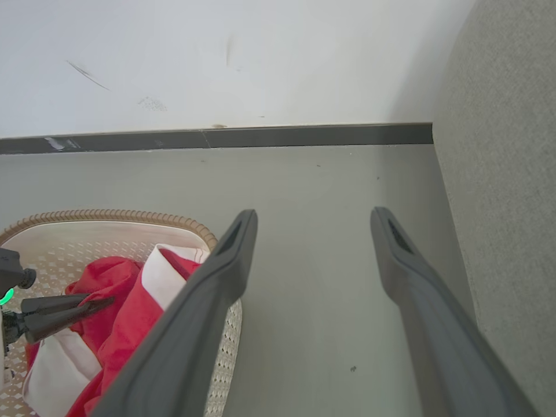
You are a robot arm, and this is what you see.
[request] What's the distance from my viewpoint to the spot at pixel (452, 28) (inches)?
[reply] Approx. 12.6 in
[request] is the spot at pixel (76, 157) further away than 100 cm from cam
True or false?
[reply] False
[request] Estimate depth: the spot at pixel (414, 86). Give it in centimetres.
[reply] Approx. 39.6 cm
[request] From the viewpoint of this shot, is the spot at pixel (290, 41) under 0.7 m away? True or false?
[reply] True
